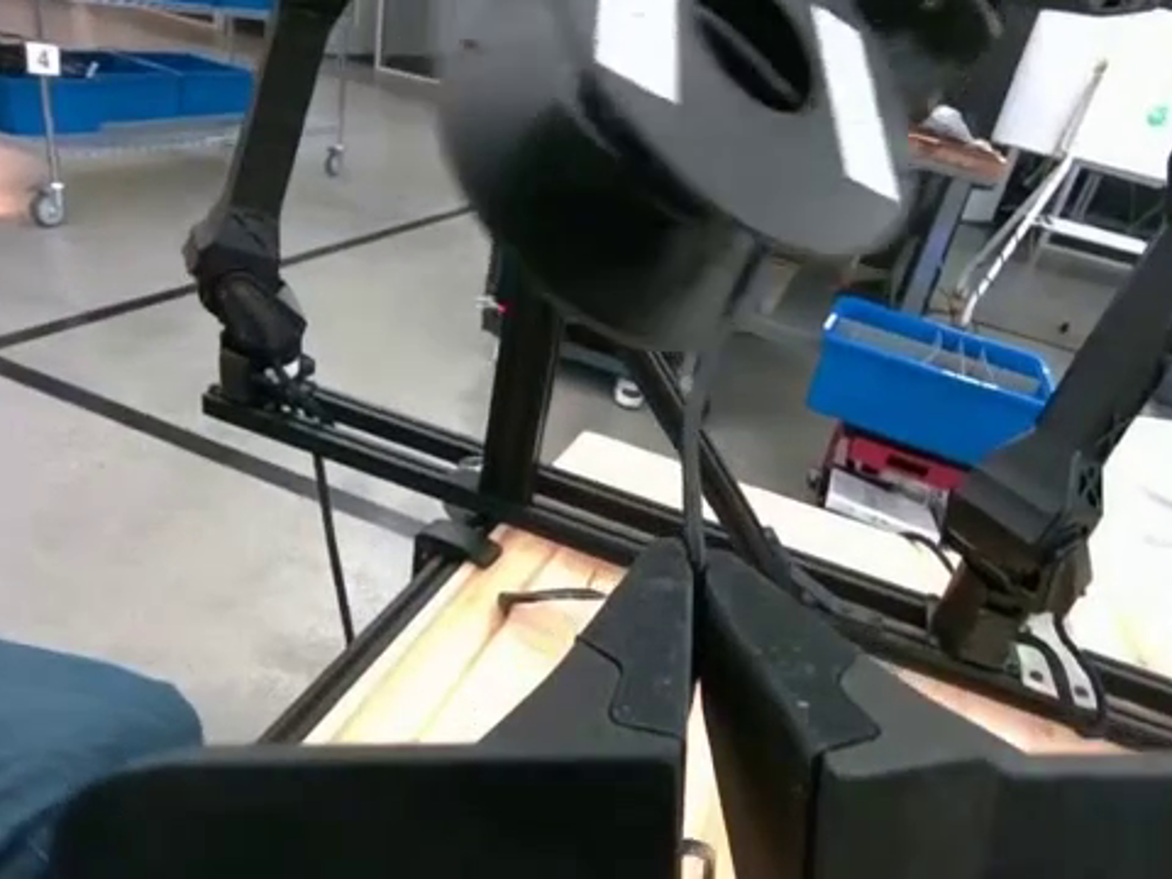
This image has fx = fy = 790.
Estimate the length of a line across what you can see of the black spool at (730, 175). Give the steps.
Physical size ≈ 6.7 cm
Edge pixels: (457, 175), (907, 175)
Apparent size = 907 - 457 = 450 px
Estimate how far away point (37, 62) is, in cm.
274.8
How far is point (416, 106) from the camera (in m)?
5.603
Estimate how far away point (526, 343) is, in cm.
54.5
